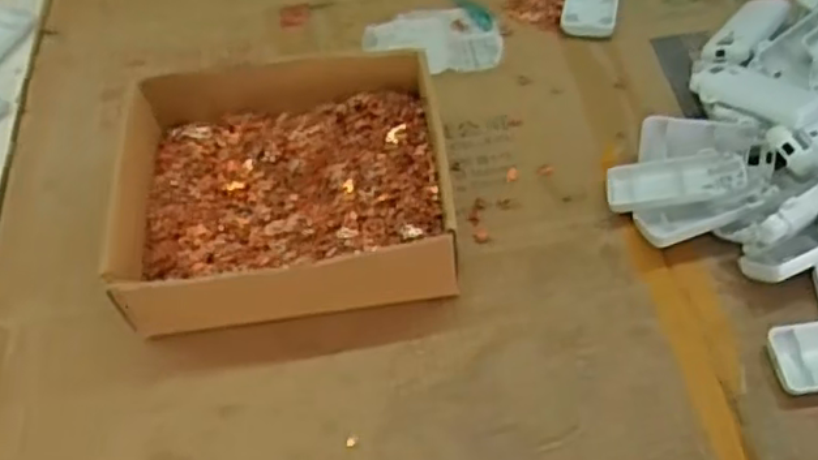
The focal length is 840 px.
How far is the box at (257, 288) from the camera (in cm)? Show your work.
Endpoints: (107, 208), (455, 206)
Physical span ≈ 23.7 cm
Apparent span = sqrt((455 - 107)^2 + (208 - 206)^2) = 348 px
Depth = focal length * physical span / apparent span = 840 * 23.7 / 348 = 57.2 cm
